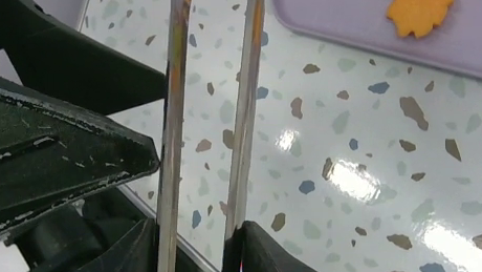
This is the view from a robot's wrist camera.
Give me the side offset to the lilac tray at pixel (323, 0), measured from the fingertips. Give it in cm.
right 10.4 cm

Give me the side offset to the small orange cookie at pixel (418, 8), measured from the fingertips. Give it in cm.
right 15.6 cm

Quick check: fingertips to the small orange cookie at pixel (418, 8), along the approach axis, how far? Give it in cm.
around 20.0 cm

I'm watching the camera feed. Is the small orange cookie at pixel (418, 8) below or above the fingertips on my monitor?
above

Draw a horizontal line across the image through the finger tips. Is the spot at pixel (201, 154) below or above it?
above

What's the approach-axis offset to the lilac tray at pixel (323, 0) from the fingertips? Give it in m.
around 0.259 m

